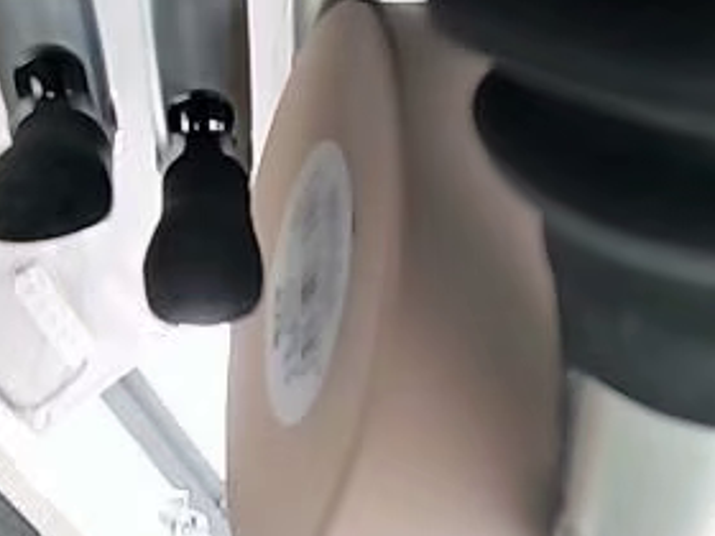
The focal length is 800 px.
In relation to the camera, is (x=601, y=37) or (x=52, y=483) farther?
(x=52, y=483)

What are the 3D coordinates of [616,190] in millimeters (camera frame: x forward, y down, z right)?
(64, -6, 20)

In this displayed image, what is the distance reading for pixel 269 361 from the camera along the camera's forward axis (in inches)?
5.38

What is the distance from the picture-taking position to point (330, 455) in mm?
106

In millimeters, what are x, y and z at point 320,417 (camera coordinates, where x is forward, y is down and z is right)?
(112, 21, -5)

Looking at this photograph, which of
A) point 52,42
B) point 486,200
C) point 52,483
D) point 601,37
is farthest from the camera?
point 52,483

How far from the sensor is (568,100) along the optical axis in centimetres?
6.6

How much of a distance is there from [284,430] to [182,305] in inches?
1.25

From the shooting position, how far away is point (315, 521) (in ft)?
0.356

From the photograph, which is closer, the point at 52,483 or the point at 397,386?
the point at 397,386

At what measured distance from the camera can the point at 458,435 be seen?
0.325 feet

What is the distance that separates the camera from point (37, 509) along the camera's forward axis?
100.5 centimetres

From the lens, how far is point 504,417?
0.099 meters

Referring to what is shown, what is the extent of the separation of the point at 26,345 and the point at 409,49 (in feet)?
5.085

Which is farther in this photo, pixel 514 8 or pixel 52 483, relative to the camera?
pixel 52 483

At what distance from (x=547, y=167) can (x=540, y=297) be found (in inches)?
1.23

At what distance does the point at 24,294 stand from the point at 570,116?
154.0 cm

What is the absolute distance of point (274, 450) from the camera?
12.9cm

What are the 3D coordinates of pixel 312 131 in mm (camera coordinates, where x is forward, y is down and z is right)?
(127, -22, -7)

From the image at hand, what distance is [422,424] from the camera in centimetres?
9.9

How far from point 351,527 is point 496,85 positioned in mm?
61

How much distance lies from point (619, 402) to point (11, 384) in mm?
1591

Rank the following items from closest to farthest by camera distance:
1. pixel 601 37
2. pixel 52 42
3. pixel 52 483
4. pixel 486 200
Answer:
1. pixel 601 37
2. pixel 486 200
3. pixel 52 42
4. pixel 52 483
